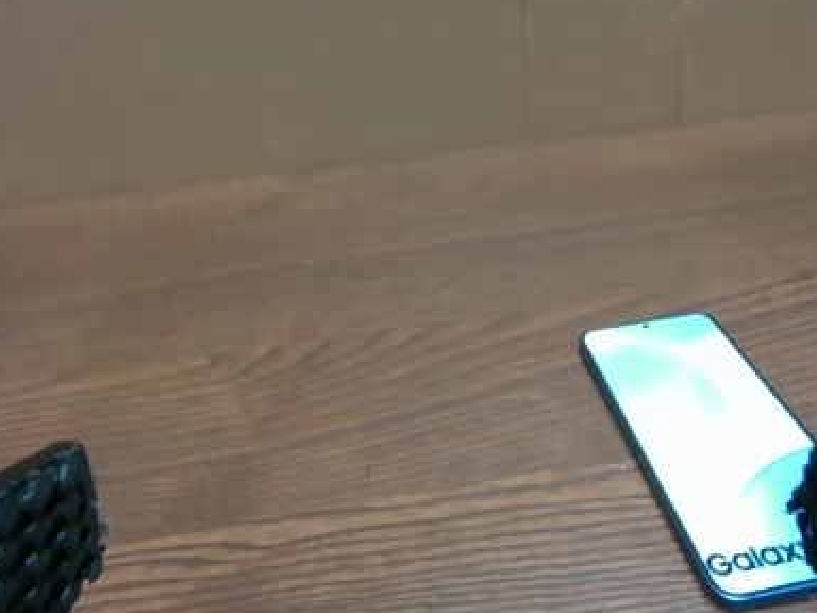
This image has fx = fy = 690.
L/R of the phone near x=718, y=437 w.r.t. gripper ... Right.
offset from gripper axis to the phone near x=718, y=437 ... 12.6 cm right / 14.1 cm down.
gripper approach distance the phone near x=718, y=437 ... 16.3 cm.
